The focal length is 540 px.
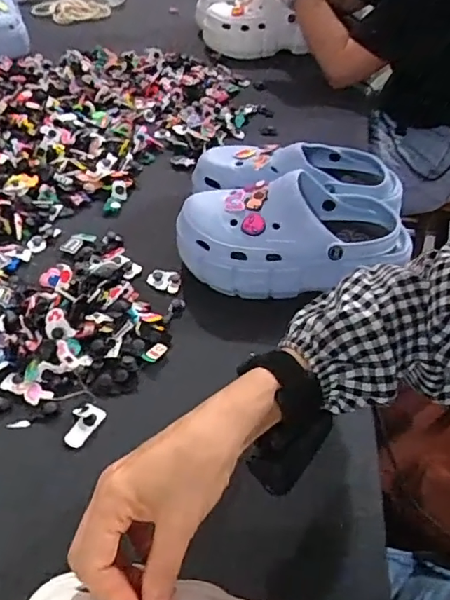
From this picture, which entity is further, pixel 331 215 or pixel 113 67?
pixel 113 67

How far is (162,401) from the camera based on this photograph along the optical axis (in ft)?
1.697

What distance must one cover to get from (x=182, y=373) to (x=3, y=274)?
0.240 meters

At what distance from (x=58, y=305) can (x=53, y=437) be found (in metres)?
0.148

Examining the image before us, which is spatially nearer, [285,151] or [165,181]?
[285,151]

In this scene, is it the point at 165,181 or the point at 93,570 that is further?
the point at 165,181

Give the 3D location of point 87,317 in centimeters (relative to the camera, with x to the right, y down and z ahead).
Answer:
(-13.9, 1.7, 55.2)

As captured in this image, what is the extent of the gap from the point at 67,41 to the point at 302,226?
948 millimetres

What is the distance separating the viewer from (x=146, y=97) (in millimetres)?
906

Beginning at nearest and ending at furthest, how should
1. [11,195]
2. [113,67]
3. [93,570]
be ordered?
[93,570], [11,195], [113,67]

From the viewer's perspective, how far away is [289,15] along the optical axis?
1013mm

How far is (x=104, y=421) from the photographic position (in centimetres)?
49.5

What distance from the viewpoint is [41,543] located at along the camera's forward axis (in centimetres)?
42.9

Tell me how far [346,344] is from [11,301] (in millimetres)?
370

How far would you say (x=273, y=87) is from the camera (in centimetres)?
98.5

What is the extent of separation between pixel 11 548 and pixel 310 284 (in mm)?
363

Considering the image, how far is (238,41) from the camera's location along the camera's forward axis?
1043 millimetres

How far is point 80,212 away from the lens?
2.299ft

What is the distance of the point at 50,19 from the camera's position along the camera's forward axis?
118.4 centimetres

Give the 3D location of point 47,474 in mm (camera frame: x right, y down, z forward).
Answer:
(-149, 145, 462)

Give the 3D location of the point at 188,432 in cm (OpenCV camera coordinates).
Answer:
(-2.2, 8.1, 33.5)

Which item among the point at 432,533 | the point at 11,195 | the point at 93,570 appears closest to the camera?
the point at 93,570

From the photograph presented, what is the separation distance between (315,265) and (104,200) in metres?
0.311
